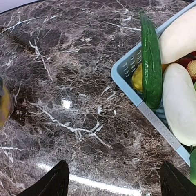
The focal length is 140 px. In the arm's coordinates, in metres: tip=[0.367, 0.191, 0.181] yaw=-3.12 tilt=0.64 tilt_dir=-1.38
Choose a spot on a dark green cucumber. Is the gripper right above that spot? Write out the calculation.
Dark green cucumber: at (151, 61)
Where the gripper would land: (126, 141)
Error right in the image ≈ 0.043 m
Error up in the image ≈ 0.116 m
Image right, in the arm's axes = (cos(yaw), sin(yaw)) = (cos(-3.12), sin(-3.12)) = (-1.000, -0.022)
Image up, in the arm's axes = (-sin(yaw), cos(yaw)) = (0.022, -1.000)
Move = error right · image right + error up · image up = 0.043 · (-1.000, -0.022) + 0.116 · (0.022, -1.000) = (-0.040, -0.117) m
New position = tip + move = (0.367, 0.191) + (-0.040, -0.117) = (0.327, 0.074) m
Distance to move = √((-0.040)² + (-0.117)²) = 0.124 m
Lined up (within 0.02 m)? 0.124 ≥ 0.02, so no
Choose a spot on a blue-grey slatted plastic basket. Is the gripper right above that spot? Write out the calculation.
Blue-grey slatted plastic basket: at (158, 122)
Where the gripper would land: (126, 141)
Error right in the image ≈ 0.048 m
Error up in the image ≈ 0.035 m
Image right, in the arm's axes = (cos(yaw), sin(yaw)) = (cos(-3.12), sin(-3.12)) = (-1.000, -0.022)
Image up, in the arm's axes = (-sin(yaw), cos(yaw)) = (0.022, -1.000)
Move = error right · image right + error up · image up = 0.048 · (-1.000, -0.022) + 0.035 · (0.022, -1.000) = (-0.047, -0.036) m
New position = tip + move = (0.367, 0.191) + (-0.047, -0.036) = (0.320, 0.155) m
Distance to move = √((-0.047)² + (-0.036)²) = 0.059 m
Lined up (within 0.02 m)? 0.059 ≥ 0.02, so no
